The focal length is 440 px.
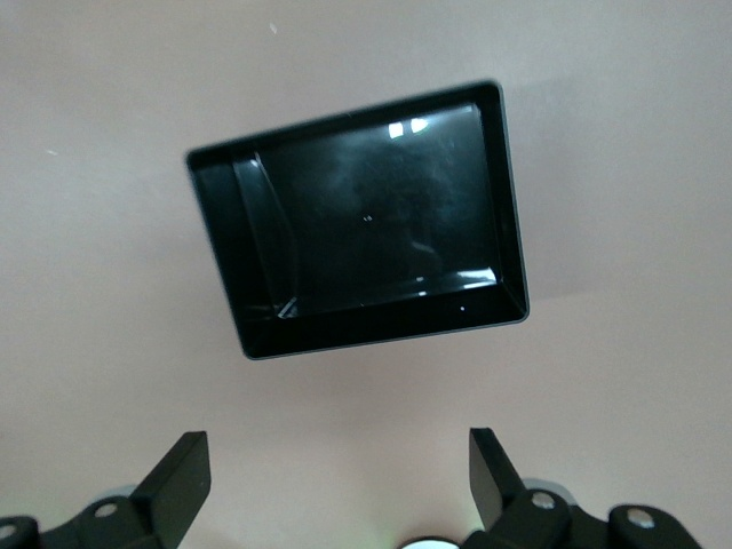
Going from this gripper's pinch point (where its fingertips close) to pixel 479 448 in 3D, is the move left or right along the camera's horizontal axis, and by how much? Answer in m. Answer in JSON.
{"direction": "right", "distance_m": 0.045}

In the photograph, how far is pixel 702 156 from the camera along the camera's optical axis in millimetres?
477

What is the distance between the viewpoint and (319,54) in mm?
500

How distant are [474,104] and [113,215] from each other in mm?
483

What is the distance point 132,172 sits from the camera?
1.867 feet

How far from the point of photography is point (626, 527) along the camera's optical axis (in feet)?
0.302

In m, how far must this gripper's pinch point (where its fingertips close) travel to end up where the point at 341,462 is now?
0.542

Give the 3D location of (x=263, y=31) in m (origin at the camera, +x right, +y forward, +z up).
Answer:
(-0.120, 0.500, 0.279)

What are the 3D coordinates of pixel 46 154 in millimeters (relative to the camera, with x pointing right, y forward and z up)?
(-425, 577, 160)

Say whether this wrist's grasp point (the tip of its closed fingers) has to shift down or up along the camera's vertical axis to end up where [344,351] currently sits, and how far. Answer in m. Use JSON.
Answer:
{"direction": "down", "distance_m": 0.043}

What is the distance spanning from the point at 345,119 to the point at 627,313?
407mm

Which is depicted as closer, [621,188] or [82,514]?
[82,514]

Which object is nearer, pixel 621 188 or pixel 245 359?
pixel 621 188

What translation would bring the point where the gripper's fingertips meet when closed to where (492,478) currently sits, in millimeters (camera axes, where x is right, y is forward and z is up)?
(44, -46, 5)

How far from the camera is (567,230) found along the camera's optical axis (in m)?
0.520

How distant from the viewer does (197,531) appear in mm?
740

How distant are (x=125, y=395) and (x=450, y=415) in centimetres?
49.1

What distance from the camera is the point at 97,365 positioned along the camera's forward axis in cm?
66.5

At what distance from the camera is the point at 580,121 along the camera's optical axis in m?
0.484

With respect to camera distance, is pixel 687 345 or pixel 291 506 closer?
pixel 687 345

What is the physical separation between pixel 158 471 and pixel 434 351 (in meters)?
0.491

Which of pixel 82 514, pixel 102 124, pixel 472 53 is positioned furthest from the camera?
pixel 102 124

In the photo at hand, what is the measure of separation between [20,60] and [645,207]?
773 mm

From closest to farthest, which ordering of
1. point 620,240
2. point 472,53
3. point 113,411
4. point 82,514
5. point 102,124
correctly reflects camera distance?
point 82,514 < point 472,53 < point 620,240 < point 102,124 < point 113,411

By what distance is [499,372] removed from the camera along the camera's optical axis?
1.915ft

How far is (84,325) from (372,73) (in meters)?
0.541

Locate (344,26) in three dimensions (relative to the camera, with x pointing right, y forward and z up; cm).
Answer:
(-2.7, 48.8, 27.7)
